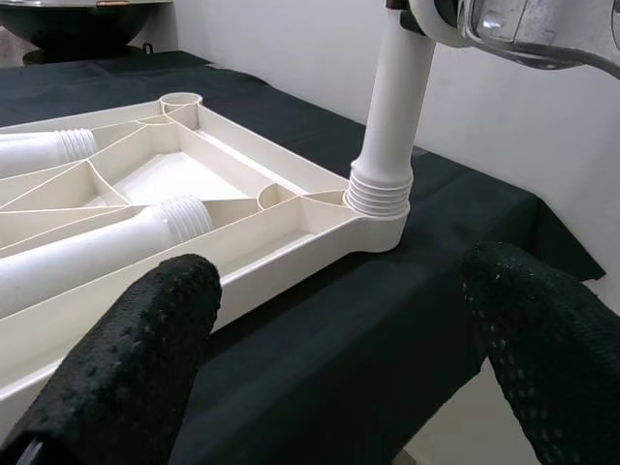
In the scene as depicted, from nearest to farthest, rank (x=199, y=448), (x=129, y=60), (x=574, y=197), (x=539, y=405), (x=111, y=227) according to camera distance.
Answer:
(x=539, y=405)
(x=199, y=448)
(x=111, y=227)
(x=574, y=197)
(x=129, y=60)

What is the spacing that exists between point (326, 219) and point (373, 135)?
0.248 feet

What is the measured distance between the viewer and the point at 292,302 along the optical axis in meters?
0.266

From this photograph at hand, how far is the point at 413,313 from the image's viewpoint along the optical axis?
284 millimetres

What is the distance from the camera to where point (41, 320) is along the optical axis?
0.209m

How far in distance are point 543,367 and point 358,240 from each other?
0.230 m

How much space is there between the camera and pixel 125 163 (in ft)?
1.362

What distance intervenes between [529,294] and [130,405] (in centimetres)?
7.1

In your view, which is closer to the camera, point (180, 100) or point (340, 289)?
point (340, 289)

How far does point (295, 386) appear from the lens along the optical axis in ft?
0.742

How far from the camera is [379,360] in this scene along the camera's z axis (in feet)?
0.885

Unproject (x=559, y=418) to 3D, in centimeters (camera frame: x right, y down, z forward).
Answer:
(4.1, 3.1, 6.6)

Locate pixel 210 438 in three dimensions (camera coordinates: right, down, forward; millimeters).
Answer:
(-52, 104, 199)

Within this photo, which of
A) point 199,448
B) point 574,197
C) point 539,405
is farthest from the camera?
point 574,197

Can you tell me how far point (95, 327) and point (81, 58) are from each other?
112.3 centimetres

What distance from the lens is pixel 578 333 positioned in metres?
0.063

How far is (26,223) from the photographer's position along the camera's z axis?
297 millimetres

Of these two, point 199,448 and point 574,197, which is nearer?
point 199,448

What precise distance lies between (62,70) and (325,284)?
894mm

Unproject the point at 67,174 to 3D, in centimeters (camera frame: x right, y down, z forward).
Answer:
(-21.6, -5.0, 34.8)

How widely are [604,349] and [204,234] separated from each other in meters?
0.241

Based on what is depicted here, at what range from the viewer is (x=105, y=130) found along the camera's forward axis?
423 millimetres

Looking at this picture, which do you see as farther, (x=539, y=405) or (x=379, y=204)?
(x=379, y=204)
